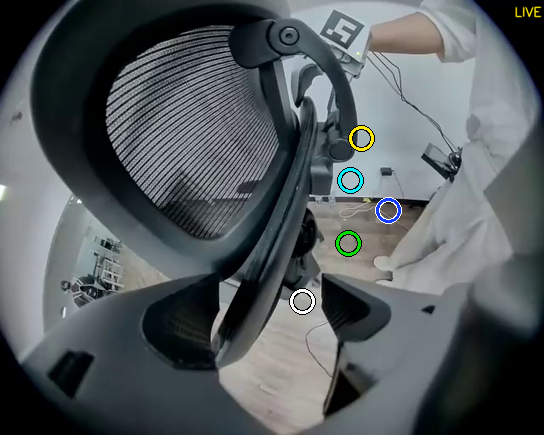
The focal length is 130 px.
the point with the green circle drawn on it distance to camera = 910mm
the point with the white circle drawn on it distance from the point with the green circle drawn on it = 573mm
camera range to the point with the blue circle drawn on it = 879mm
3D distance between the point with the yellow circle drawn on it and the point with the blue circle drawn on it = 687mm
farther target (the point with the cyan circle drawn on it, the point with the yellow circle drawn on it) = the point with the cyan circle drawn on it
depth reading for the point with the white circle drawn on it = 829mm
